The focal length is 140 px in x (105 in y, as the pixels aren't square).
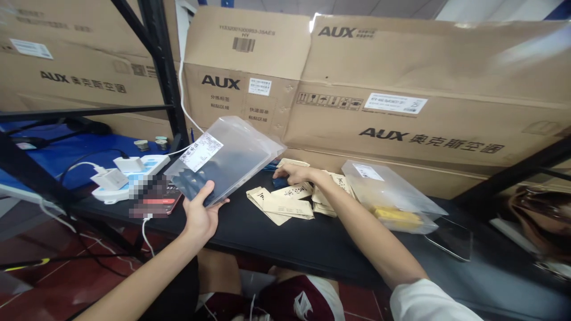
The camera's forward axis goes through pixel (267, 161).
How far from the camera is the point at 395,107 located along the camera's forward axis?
392mm

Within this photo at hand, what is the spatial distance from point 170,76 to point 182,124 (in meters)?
0.195

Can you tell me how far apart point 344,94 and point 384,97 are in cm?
10.7

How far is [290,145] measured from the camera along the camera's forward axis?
524 mm

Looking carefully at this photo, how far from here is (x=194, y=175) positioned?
0.296 meters

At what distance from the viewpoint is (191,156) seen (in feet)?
0.973

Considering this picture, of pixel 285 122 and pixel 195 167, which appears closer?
pixel 195 167

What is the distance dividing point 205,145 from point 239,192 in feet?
0.701

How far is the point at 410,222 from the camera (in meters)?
0.347

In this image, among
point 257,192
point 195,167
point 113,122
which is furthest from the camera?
point 113,122

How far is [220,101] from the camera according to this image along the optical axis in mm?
469

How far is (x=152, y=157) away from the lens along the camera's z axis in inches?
19.13

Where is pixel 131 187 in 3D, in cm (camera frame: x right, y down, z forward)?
(-33.3, 8.4, 34.5)

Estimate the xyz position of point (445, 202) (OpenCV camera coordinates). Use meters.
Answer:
(0.742, 0.229, 0.585)

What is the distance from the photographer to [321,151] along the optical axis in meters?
0.522

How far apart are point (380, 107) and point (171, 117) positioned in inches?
27.02

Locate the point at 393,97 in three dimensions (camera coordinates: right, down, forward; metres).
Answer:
(0.345, -0.230, 0.382)

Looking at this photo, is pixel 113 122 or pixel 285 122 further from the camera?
pixel 113 122

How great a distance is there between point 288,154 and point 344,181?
230 mm

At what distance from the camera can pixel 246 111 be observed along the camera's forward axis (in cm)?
47.5

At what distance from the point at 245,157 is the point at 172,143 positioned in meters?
0.497

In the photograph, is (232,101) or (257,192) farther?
(232,101)

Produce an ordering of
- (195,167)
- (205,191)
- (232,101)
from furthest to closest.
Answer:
(232,101), (195,167), (205,191)
